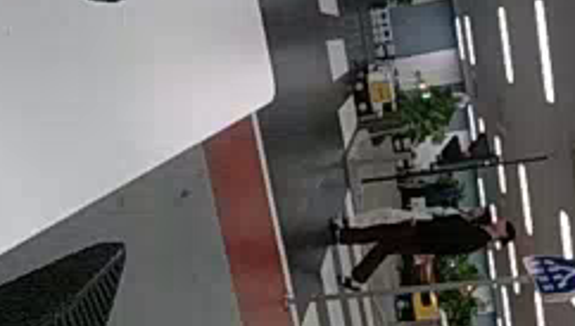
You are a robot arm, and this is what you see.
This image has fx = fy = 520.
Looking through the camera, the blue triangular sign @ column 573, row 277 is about two hundred eighty-seven centimetres away.
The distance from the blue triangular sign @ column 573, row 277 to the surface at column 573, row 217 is three hundred sixty centimetres.
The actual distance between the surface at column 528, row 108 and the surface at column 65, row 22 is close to eight hundred nine centimetres.
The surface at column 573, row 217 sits five hundred ninety-nine centimetres from the camera.
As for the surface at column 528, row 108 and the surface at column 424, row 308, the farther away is the surface at column 424, row 308.
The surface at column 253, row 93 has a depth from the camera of sixty-eight centimetres.
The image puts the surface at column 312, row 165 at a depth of four hundred eighty centimetres.
